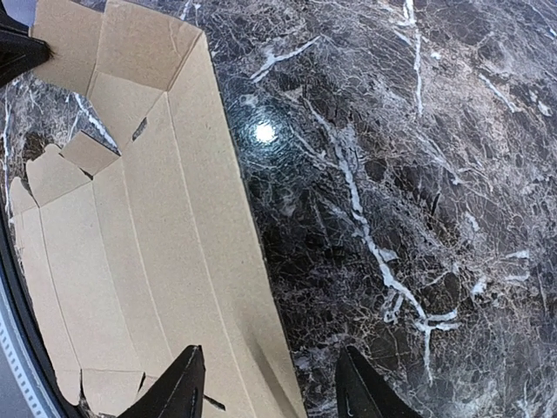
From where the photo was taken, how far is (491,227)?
174 millimetres

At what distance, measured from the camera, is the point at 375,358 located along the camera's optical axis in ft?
0.59

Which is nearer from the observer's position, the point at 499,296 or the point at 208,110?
the point at 208,110

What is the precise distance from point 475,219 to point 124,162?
25.2cm

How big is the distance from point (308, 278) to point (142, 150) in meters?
0.14

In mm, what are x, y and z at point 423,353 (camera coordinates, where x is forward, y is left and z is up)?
(173, -107, -101)

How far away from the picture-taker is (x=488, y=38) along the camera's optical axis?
0.614ft

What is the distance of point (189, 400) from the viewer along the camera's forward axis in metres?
0.08

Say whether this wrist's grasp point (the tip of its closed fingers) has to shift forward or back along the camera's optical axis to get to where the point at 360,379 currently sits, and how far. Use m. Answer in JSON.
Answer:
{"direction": "back", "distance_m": 0.024}

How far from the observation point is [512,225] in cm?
16.9

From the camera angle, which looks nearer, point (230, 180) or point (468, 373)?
point (230, 180)

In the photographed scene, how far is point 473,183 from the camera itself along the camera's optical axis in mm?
181

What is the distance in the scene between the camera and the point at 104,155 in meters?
0.20

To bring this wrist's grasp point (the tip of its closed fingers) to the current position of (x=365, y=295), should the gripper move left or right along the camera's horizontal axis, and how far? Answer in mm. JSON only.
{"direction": "right", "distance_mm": 64}

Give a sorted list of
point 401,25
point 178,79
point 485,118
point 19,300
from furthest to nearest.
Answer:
point 19,300 > point 401,25 > point 485,118 > point 178,79

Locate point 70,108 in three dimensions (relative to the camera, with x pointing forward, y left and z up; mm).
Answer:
(281, 234, 118)

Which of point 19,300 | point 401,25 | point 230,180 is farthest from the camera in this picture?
point 19,300

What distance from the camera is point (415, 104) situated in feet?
0.65

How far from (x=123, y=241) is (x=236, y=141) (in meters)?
0.11

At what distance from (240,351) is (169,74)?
0.400ft

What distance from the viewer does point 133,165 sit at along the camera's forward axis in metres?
0.18

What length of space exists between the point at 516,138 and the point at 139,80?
0.26 metres

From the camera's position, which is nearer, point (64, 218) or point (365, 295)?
point (365, 295)

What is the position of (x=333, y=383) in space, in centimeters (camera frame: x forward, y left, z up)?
(18.5, -4.5, -12.4)

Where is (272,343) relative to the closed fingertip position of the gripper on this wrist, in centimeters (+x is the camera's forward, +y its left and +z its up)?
(0.2, 0.0, 0.6)

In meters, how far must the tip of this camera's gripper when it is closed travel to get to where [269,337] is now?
0.009

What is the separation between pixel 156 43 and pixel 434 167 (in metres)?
0.19
